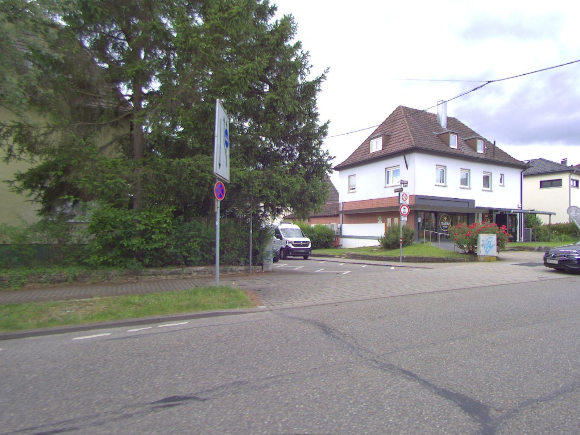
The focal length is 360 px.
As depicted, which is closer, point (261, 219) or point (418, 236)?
point (261, 219)

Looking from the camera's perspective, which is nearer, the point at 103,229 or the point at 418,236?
the point at 103,229

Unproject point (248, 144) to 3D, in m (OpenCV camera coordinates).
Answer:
(-1.28, -2.18, 11.21)

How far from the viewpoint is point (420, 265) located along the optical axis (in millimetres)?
15346

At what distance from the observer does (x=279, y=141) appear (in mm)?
14354

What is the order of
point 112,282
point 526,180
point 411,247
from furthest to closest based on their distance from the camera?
point 526,180, point 411,247, point 112,282

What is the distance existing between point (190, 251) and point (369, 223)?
20771 mm

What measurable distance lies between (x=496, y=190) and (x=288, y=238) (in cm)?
1817

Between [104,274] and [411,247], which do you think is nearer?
[104,274]

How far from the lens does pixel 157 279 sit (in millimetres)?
9327

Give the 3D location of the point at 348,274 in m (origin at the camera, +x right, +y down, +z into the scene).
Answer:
(1.93, 1.82, 11.72)

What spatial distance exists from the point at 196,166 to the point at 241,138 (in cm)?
190

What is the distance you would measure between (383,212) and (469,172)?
294 inches

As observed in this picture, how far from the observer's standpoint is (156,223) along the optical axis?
9.91 m

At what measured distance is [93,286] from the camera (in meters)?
8.36

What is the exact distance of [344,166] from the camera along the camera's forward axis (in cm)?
3252

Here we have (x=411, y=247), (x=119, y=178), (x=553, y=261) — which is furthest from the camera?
(x=411, y=247)

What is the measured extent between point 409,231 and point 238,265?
1419cm

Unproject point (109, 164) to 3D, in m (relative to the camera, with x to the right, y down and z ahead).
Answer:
(-4.39, -1.24, 8.90)

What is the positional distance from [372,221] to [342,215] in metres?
4.27

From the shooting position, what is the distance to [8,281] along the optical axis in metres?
8.48

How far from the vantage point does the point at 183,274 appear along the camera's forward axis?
10.1 m

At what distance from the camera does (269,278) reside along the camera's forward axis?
9.82m
